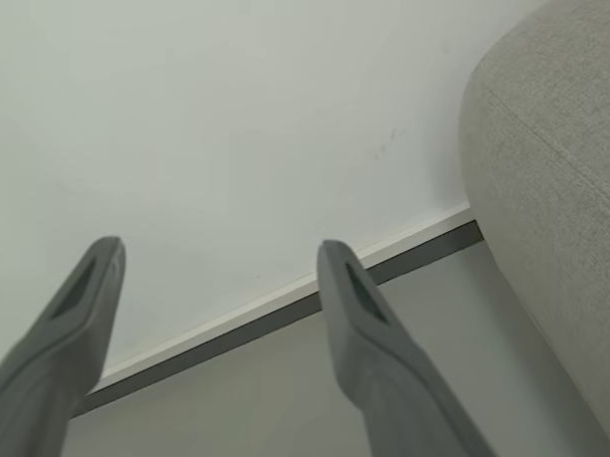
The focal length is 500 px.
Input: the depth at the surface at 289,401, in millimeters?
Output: 687 millimeters
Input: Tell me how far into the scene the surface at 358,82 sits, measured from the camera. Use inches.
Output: 22.2 inches
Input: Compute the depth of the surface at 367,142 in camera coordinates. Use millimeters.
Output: 611 millimeters
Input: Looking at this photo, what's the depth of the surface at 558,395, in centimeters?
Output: 53.9 centimeters
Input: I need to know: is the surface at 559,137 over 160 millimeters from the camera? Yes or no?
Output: Yes
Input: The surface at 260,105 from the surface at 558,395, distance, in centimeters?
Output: 44.1 centimeters
